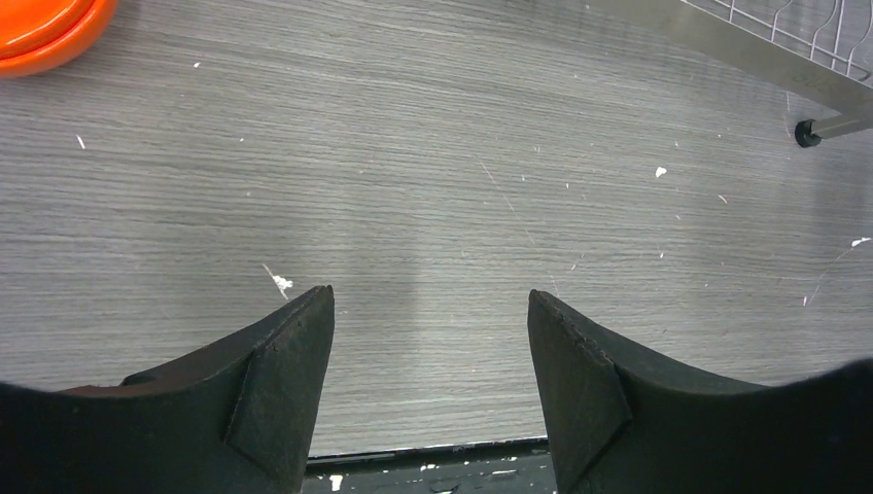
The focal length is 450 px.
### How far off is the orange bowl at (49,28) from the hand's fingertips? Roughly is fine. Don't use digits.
one hundred eighty-one millimetres

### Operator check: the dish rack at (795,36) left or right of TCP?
right

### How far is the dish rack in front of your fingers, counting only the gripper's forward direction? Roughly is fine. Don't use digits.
three hundred one millimetres

